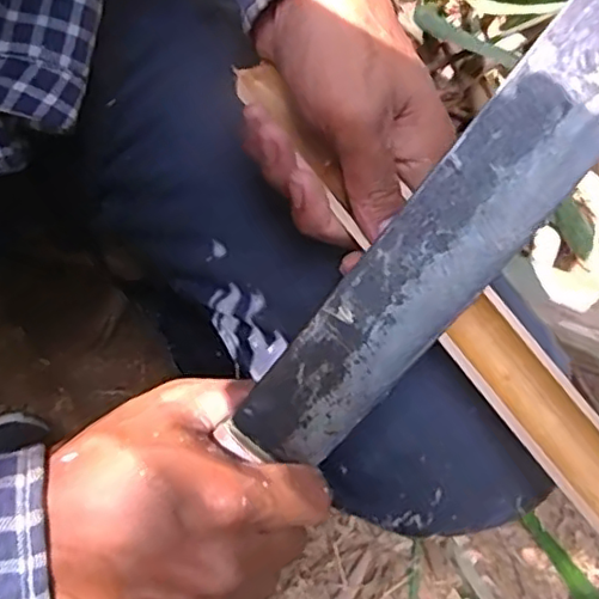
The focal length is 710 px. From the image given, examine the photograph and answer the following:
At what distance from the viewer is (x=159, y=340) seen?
27.73 inches

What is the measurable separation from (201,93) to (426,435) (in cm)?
20.8

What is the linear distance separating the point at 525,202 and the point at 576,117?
0.04 m

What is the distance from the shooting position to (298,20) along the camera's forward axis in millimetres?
263

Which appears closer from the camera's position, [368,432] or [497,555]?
[368,432]

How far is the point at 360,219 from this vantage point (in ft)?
0.94

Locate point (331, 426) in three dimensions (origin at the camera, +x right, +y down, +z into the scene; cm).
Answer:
(1.3, 5.0, 28.7)

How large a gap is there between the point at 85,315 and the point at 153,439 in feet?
1.51

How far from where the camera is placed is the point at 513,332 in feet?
0.93

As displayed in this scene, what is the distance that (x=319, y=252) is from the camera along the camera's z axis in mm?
320

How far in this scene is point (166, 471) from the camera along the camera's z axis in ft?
0.83

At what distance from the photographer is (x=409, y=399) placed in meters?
0.30

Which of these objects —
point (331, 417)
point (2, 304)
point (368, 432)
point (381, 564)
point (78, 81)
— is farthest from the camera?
point (381, 564)

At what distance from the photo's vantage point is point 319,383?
11.15 inches

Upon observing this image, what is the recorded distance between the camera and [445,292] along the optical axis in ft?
0.91

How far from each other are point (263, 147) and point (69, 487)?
14.9cm

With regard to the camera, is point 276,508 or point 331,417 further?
point 331,417

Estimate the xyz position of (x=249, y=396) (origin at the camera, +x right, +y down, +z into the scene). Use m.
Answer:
(-0.020, 0.038, 0.286)

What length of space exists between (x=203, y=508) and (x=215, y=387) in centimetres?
5.7

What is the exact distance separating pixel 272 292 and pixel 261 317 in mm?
16

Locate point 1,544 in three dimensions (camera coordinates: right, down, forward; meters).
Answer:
(-0.106, 0.086, 0.252)

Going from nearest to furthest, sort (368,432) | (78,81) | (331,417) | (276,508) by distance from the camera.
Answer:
(276,508) → (331,417) → (368,432) → (78,81)

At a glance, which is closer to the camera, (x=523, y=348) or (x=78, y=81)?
(x=523, y=348)
